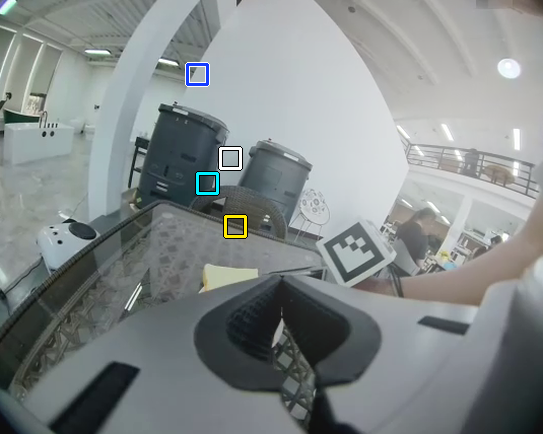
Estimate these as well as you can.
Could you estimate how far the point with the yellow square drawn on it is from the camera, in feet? 1.7ft
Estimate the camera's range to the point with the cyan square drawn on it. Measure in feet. 4.3ft
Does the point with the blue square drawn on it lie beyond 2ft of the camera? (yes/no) yes
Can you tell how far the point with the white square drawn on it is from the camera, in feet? 5.9ft
